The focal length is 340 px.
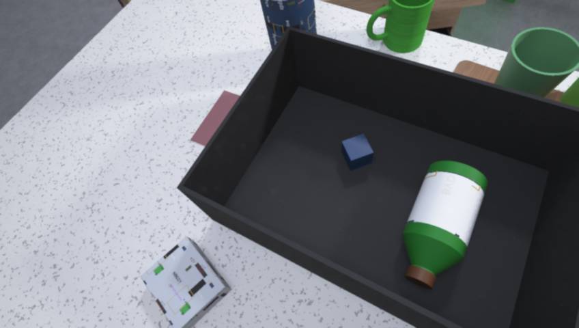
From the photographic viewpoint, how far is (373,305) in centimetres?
40.1

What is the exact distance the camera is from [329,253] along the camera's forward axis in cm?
43.1

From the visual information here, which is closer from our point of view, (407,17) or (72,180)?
(407,17)

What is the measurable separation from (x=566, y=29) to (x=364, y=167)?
64.96 inches

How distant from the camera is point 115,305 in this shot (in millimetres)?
441

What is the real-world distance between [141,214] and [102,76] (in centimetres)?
30.4

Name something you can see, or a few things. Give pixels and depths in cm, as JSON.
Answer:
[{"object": "bottle", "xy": [442, 220], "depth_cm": 36.5}, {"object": "block", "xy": [357, 152], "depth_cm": 45.3}, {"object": "cup", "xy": [540, 57], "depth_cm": 43.4}, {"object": "mug", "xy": [402, 24], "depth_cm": 51.5}]

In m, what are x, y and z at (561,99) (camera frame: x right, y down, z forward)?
(0.389, -0.092, 0.483)

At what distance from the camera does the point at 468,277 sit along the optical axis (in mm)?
398

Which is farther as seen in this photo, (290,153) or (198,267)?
(290,153)

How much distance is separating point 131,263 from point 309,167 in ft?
0.920

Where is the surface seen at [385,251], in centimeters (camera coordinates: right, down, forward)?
(12.0, 10.9, 42.3)

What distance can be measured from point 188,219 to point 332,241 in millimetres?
206

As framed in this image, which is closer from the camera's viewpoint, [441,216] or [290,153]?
[441,216]

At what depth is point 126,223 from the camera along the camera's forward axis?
49.1cm

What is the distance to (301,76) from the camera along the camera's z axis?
53.2 cm

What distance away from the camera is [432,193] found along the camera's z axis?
38.7 cm

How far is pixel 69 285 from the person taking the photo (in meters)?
0.461
